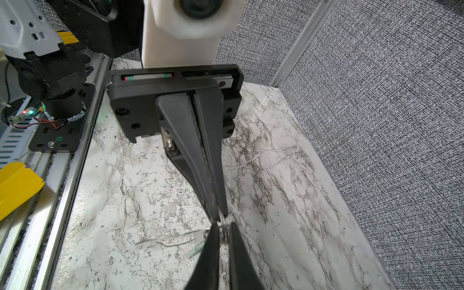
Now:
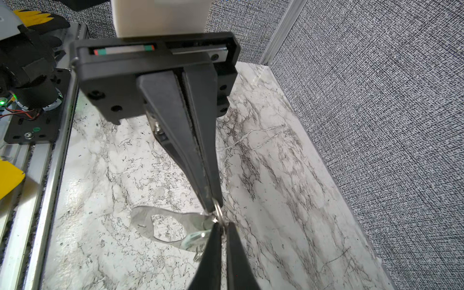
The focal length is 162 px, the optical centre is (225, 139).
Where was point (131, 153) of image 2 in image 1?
[145, 167]
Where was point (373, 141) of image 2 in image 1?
[390, 168]
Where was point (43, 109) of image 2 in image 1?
[68, 119]
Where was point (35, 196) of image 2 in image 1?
[50, 206]
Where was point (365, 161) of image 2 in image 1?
[382, 189]
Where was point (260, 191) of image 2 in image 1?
[272, 214]
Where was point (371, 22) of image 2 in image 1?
[383, 52]
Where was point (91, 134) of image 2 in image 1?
[109, 146]
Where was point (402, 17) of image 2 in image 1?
[414, 48]
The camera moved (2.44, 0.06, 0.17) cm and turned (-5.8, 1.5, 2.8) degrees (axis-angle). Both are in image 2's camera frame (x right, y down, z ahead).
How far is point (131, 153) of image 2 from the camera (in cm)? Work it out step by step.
Match in image 1: (145, 167)
Lens distortion: small
With the camera's turn undone = (145, 167) rotated by (5.8, -1.5, -2.8) degrees = (142, 155)
Shift in x = 142 - 131 = 11 px
Pixels from centre = 142 - 225 = -83 px
Depth = (focal length * move right - pixels from centre * move ahead) / shift = (162 * 2.44 - (-83) * 0.17) / 11 = (395.28 - (-14.11)) / 11 = 409.39 / 11 = 37.2 cm
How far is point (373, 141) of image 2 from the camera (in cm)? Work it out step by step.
Match in image 1: (390, 168)
Lens distortion: small
With the camera's turn undone = (390, 168) rotated by (5.8, -1.5, -2.8) degrees = (381, 143)
Shift in x = 381 - 373 = 8 px, too small to triangulate
Depth ≈ 47.9 cm
